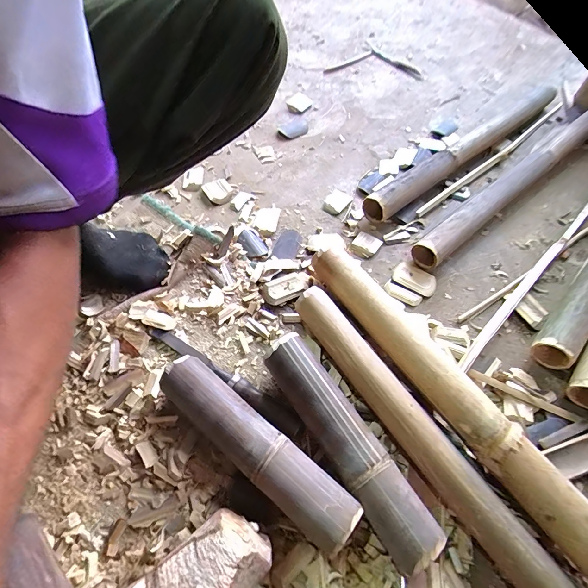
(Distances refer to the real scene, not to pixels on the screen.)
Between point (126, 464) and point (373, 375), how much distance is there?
30.9cm

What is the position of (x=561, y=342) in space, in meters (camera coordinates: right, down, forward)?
(0.350, 0.064, 0.442)

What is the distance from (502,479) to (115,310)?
0.526m

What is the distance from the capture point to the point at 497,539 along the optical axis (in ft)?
1.090

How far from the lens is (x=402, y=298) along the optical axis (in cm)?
53.3

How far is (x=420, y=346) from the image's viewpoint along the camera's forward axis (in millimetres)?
411

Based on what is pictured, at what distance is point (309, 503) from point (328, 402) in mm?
101

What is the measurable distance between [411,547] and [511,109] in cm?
92.3

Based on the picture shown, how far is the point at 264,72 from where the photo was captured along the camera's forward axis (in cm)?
31.2

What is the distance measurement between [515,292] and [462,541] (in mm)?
357

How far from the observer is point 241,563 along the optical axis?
12.07 inches

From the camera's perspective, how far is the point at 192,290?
0.519 m

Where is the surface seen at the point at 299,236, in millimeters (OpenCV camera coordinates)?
(9, -99, 584)

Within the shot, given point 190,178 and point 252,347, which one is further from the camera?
point 190,178

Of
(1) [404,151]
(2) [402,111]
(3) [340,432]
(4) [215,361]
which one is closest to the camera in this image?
(3) [340,432]

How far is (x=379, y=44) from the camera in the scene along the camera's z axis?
948 mm

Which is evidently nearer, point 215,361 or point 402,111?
point 215,361

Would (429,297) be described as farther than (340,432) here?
Yes

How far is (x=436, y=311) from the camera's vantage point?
1.721 feet

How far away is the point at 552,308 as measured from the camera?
1.732 feet

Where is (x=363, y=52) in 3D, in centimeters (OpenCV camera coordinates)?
(19.2, -66.7, 93.1)

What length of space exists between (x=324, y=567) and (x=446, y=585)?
12.5 centimetres

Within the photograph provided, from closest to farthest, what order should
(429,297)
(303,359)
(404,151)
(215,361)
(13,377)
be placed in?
(13,377), (303,359), (215,361), (429,297), (404,151)
